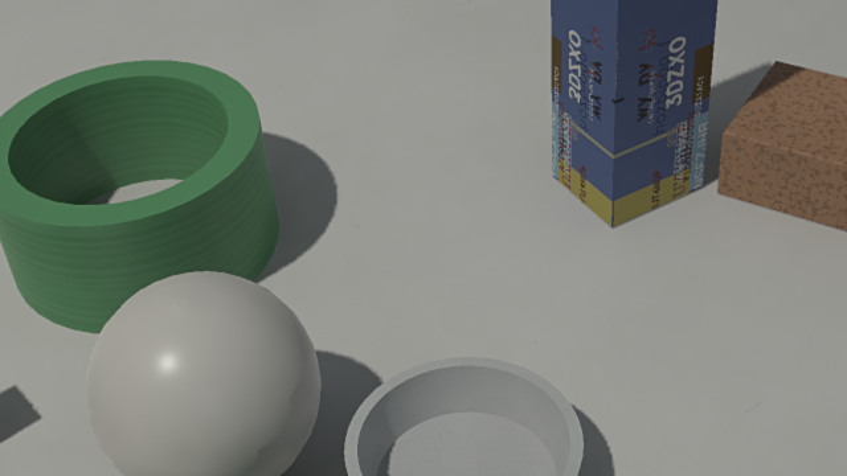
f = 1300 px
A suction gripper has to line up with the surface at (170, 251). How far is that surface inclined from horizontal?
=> ~90°.
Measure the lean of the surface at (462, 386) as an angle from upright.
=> ~13°.
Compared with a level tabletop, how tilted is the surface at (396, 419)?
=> ~76°.
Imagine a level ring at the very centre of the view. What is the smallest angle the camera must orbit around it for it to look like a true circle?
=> ~50°.
